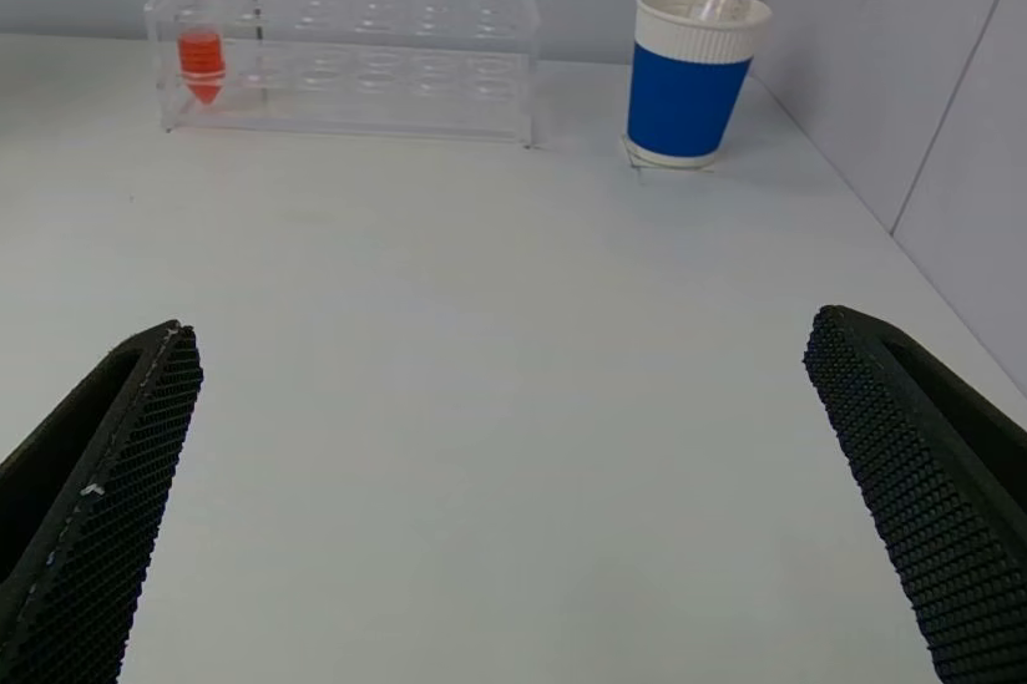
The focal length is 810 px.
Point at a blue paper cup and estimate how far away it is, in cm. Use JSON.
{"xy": [692, 55], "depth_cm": 45.3}
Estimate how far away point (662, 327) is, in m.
0.372
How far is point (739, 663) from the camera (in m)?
0.239
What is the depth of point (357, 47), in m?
0.622
